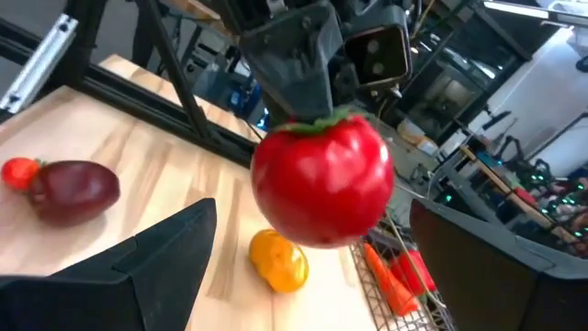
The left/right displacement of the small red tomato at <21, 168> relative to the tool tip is 28.3 cm left.
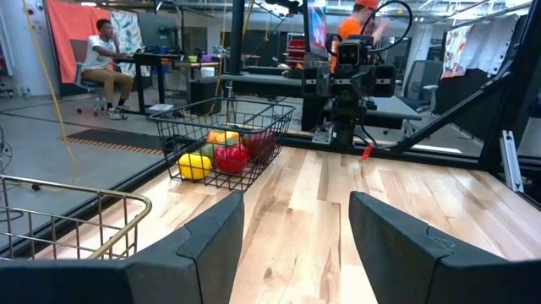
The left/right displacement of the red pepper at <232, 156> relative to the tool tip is 9.3 cm left.
